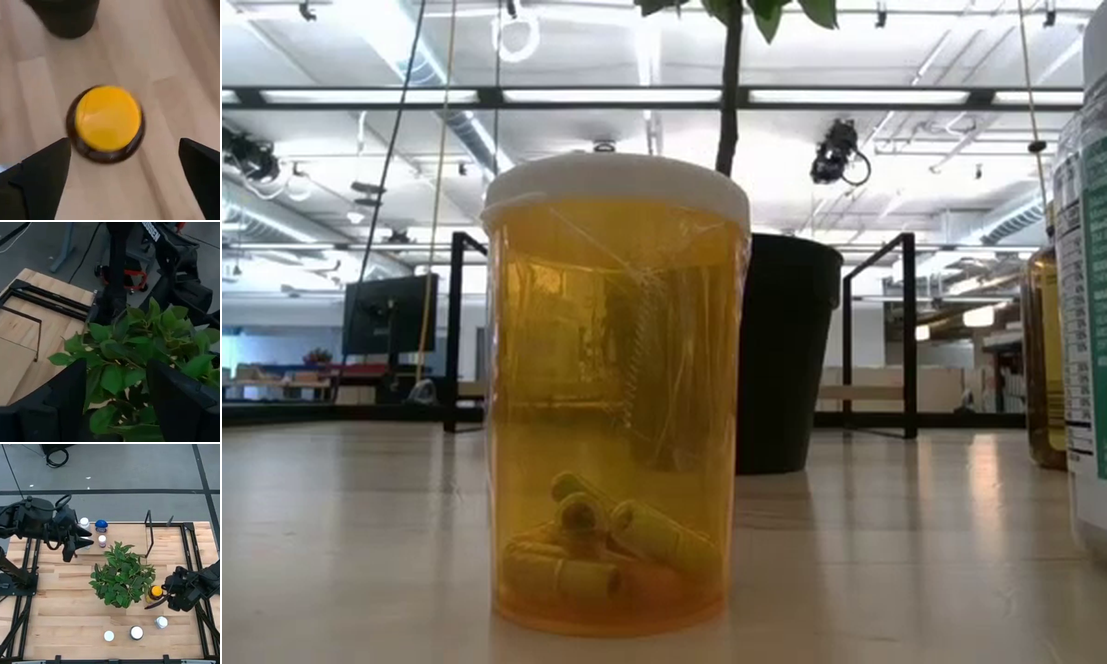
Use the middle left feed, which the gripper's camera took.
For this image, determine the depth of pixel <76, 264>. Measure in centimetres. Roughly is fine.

Roughly 252 centimetres.

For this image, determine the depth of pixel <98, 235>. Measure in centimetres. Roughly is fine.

Roughly 323 centimetres.

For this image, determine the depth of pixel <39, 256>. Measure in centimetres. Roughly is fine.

Roughly 242 centimetres.

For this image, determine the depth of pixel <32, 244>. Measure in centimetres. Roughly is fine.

Roughly 255 centimetres.

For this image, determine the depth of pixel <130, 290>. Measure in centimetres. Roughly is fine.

Roughly 233 centimetres.

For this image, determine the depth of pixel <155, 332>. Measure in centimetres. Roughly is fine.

Roughly 26 centimetres.

